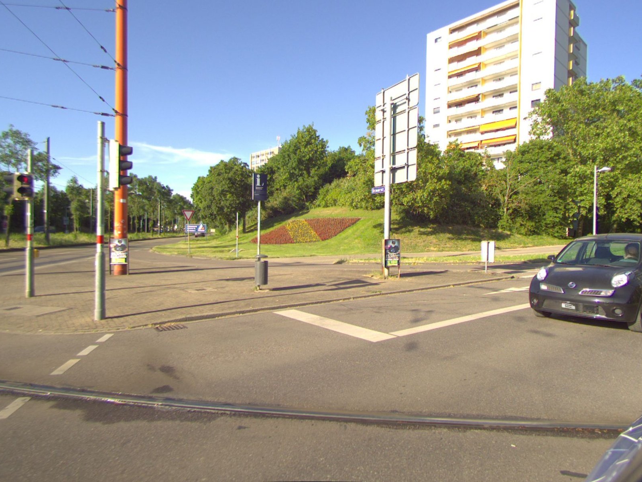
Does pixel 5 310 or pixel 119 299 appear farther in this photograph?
pixel 119 299

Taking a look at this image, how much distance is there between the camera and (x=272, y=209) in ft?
167

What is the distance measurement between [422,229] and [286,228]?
44.1 ft

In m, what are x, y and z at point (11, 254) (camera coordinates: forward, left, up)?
(23.38, 18.44, -0.77)

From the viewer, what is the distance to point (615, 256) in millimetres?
8182

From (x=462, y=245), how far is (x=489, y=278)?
65.8 ft

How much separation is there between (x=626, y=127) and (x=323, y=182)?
33.4 metres

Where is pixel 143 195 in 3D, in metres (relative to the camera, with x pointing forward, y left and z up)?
(55.35, 24.88, 6.07)

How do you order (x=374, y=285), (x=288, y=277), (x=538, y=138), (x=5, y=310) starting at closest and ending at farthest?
(x=5, y=310), (x=374, y=285), (x=288, y=277), (x=538, y=138)

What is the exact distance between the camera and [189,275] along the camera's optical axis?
13819 mm

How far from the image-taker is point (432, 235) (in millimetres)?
34146

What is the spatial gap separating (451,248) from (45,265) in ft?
85.6

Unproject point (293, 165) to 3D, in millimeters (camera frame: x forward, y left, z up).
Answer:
(46152, 3212, 8465)

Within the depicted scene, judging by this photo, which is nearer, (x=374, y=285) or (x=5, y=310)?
(x=5, y=310)

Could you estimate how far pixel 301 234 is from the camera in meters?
36.9

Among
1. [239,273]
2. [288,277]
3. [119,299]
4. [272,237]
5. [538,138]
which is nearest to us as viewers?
[119,299]

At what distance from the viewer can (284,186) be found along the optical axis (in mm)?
54542

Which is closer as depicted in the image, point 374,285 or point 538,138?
point 374,285

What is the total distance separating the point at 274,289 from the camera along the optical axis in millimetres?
10318

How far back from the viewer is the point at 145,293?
10.1 m

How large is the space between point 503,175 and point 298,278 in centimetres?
3391

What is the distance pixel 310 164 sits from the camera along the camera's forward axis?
46234 millimetres

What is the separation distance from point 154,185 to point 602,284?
6727 cm
